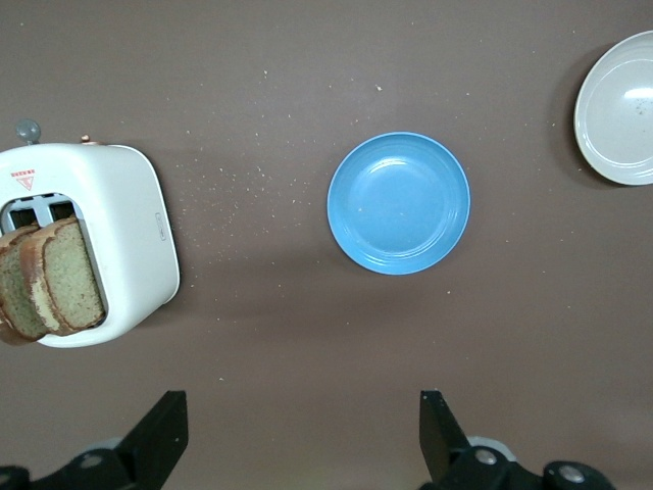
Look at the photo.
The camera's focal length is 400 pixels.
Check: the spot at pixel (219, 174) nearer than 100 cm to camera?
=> Yes.
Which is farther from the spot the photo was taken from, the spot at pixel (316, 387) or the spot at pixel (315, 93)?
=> The spot at pixel (316, 387).
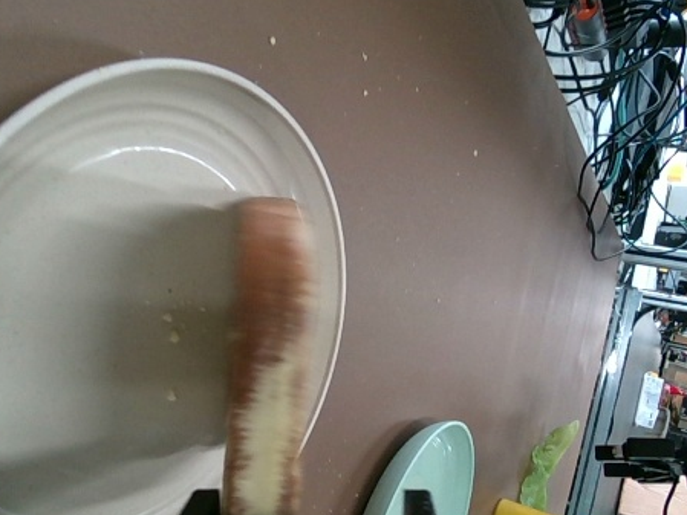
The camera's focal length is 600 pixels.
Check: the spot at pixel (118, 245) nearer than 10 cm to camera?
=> No.
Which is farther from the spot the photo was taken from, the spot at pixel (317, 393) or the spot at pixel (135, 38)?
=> The spot at pixel (317, 393).
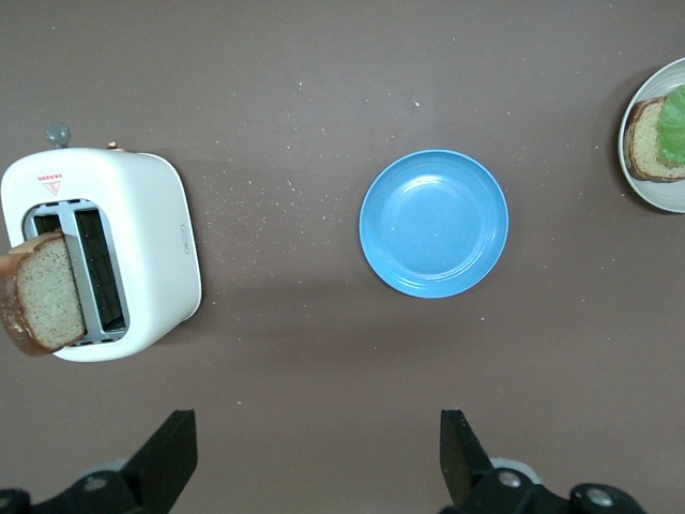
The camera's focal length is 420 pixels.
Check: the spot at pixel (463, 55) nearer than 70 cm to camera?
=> Yes.
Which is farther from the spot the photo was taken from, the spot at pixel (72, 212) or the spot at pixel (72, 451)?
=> The spot at pixel (72, 451).
